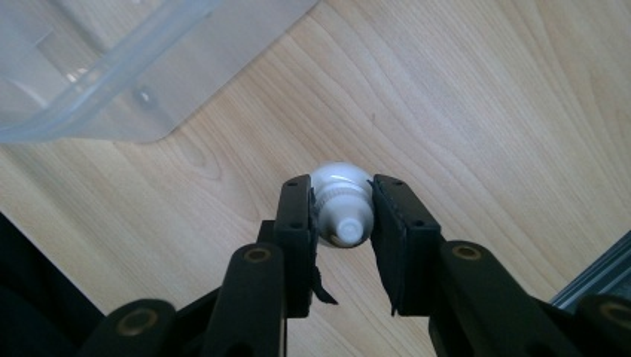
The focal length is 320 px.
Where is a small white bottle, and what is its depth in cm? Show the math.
Location: (341, 203)
Edge pixels: (316, 205), (372, 205)
Size in pixels = 372 - 316 = 56 px
True size ≈ 1.7 cm
Depth = focal length * true size / size in pixels = 320 * 1.7 / 56 = 9.7 cm
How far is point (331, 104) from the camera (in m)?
0.21
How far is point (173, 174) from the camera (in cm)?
20.9
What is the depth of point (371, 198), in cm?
10.4
